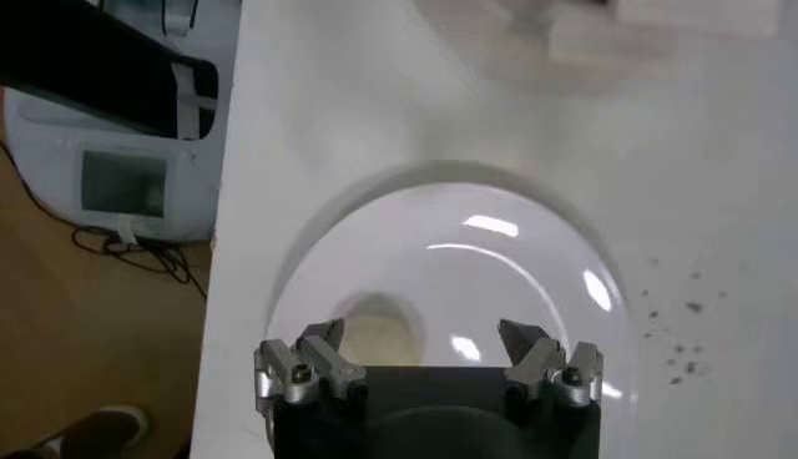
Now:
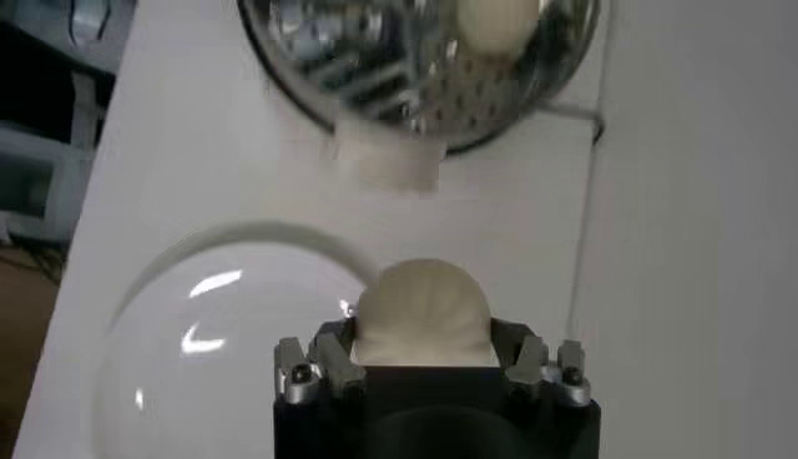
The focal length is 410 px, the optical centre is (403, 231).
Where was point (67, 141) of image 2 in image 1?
[174, 136]
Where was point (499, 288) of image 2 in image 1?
[743, 218]
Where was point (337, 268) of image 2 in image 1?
[538, 207]
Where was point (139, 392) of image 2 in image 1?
hidden
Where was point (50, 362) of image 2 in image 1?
[215, 352]
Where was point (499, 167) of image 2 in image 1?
[724, 54]
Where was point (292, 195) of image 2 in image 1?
[461, 123]
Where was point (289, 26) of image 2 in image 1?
out of view
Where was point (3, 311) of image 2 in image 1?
[139, 314]
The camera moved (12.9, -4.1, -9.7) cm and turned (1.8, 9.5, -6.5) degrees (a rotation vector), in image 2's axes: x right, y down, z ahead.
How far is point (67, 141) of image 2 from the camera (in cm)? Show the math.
In image 1: (174, 136)
Lens distortion: small
Corrected for the turn = (174, 136) rotated by (-1.8, -9.5, 6.5) degrees = (91, 107)
Parallax in y = 107 - 141 = -34 px
Pixels from centre = 107 - 231 = -124 px
Depth = (focal length × move down - pixels from centre × move ahead) / parallax = (410 × (-4.1) - (-124) × (-9.7)) / (-34) = (-1681 - 1202.8) / (-34) = -2883.8 / (-34) = 84.8 cm
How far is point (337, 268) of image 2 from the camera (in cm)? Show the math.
In image 1: (538, 207)
Lens distortion: small
Corrected for the turn = (538, 207) rotated by (-1.8, -9.5, 6.5) degrees = (467, 232)
Parallax in x = 467 - 337 = 130 px
Pixels from centre = 467 - 403 = 64 px
Depth = (focal length × move right - pixels from centre × move ahead) / parallax = (410 × 12.9 - 64 × (-9.7)) / 130 = (5289 - (-620.8)) / 130 = 5909.8 / 130 = 45.5 cm
